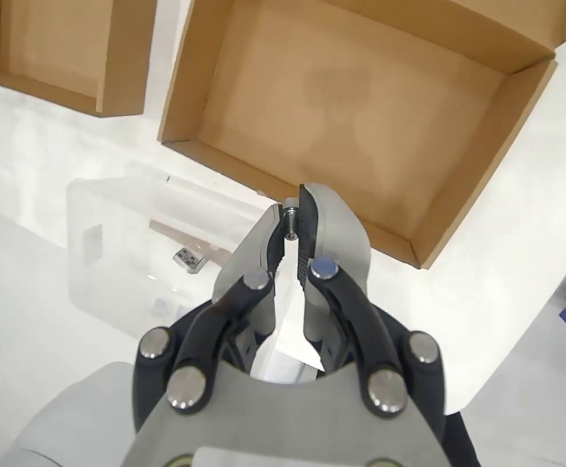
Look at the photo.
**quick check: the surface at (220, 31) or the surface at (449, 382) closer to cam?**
the surface at (220, 31)

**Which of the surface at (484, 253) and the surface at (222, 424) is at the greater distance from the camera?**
the surface at (484, 253)

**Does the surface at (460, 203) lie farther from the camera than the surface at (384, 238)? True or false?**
false

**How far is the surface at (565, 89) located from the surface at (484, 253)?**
approx. 19.0 cm

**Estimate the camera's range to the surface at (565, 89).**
approx. 24.3 cm

